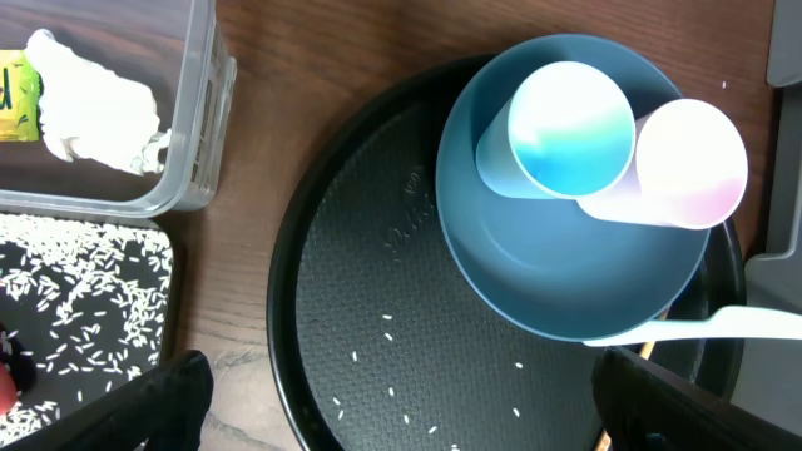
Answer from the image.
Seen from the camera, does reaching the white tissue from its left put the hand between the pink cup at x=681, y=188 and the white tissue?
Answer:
No.
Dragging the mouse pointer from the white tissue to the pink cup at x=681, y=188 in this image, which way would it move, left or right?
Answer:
Right.
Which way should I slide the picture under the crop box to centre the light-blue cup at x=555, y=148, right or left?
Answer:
Left.
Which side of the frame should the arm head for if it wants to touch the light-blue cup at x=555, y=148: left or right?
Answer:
Right.
